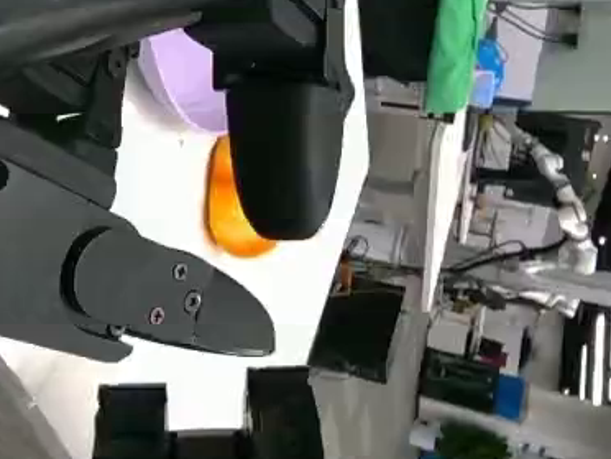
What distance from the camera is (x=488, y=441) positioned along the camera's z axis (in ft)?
15.62

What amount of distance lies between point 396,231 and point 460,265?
11.58 inches

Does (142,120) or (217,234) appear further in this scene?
(217,234)

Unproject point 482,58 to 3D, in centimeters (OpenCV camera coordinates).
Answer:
(37.2, -36.4, 137.6)

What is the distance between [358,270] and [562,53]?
1.46 m

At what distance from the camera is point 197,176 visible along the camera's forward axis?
41.0cm

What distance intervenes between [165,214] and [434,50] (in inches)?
28.22

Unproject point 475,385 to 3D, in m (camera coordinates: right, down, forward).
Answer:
(1.188, 1.096, 4.795)

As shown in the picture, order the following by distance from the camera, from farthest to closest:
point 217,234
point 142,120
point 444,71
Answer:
1. point 444,71
2. point 217,234
3. point 142,120

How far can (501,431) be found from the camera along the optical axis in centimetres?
475.5

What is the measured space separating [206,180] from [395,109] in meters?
0.75

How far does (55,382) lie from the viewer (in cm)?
29.9

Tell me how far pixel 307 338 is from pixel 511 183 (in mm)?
2542

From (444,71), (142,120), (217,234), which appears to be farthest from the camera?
(444,71)

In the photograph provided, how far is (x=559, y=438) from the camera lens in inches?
182.56

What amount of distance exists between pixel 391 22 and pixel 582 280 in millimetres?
1639

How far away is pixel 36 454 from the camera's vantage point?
137.8 centimetres

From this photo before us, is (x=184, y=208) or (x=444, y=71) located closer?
(x=184, y=208)

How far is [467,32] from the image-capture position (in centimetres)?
97.5

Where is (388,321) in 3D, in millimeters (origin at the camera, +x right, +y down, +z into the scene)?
(300, 335, 2460)

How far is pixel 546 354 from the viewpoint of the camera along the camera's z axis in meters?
4.83

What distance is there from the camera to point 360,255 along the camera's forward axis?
9.017ft
